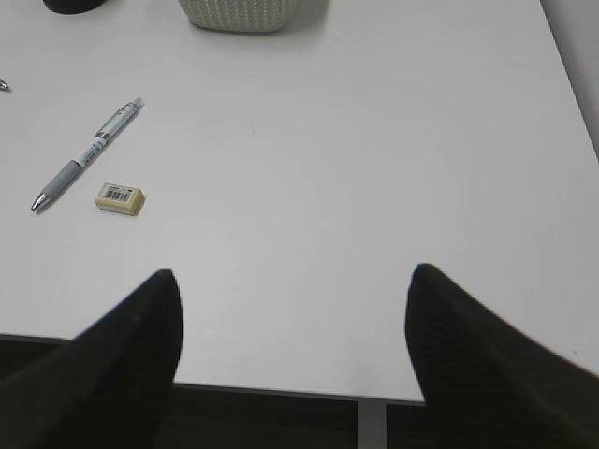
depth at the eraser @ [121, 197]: 383mm.
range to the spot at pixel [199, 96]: 463mm.
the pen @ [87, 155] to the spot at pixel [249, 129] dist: 146mm.
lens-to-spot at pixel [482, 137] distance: 434mm.
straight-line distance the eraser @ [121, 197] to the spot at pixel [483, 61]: 389mm.
